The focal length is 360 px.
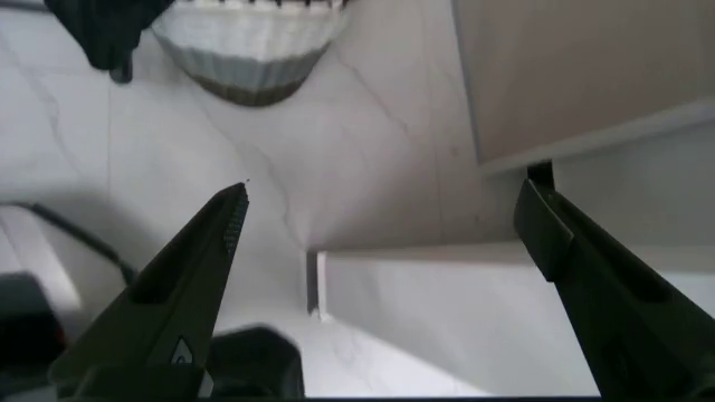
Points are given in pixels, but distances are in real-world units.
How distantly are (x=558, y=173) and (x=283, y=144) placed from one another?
802mm

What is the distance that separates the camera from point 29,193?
68.1cm

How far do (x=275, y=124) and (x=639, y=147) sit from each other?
34.95 inches

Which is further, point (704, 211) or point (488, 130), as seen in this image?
point (488, 130)

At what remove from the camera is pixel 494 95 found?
3.423ft

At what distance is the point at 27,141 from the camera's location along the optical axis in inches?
27.14

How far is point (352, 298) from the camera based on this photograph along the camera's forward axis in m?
0.668

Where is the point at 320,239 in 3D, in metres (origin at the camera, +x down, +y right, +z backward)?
(0.095, -0.082, -0.902)

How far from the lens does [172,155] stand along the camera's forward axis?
0.785 metres

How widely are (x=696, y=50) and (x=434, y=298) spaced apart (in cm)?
69.8

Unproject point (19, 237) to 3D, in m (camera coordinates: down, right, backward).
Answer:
(0.047, -0.434, -0.467)

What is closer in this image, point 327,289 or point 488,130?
point 327,289

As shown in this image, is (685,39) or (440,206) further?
(440,206)

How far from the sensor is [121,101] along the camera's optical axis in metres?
0.758

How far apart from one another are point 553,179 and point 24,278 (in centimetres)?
120.6

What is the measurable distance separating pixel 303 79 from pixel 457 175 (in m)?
0.541

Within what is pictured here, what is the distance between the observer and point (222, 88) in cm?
73.2

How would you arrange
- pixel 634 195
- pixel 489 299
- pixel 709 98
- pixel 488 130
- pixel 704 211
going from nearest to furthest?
pixel 489 299 < pixel 709 98 < pixel 704 211 < pixel 634 195 < pixel 488 130

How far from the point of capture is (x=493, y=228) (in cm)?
110.7

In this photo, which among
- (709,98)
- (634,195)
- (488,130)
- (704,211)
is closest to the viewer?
(709,98)

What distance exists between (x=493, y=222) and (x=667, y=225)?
41.3 cm

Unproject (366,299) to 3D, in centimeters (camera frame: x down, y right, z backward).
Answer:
(17.0, 2.4, -62.6)

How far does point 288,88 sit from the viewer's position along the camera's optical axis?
0.780 m
